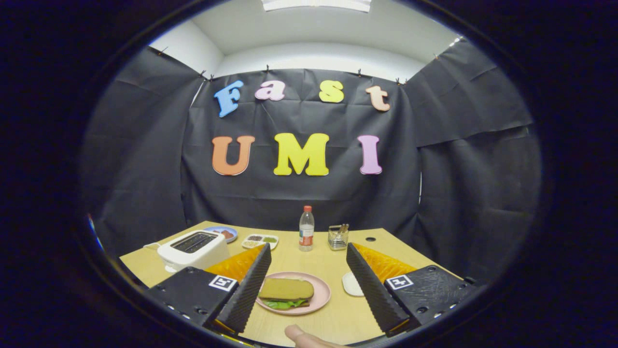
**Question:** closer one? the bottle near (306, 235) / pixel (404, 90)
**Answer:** bottle near (306, 235)

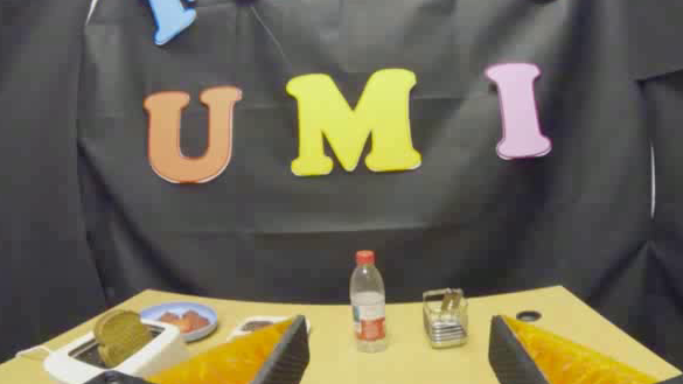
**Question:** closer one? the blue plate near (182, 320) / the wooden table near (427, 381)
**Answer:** wooden table

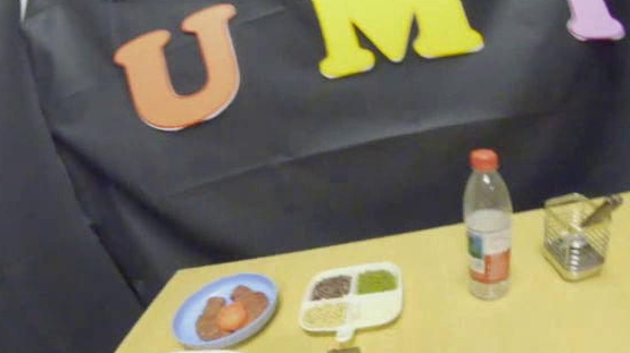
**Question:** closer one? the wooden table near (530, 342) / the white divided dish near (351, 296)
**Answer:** wooden table

